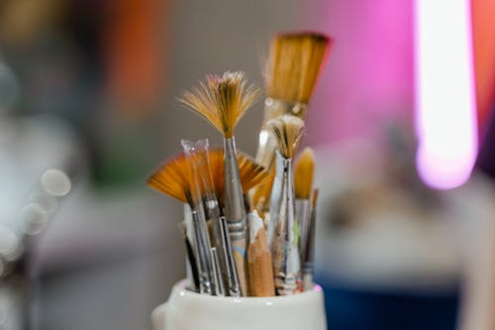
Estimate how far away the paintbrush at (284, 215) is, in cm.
56.6
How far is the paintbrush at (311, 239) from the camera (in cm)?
58.5
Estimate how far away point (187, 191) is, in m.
0.567
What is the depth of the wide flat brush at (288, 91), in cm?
59.5
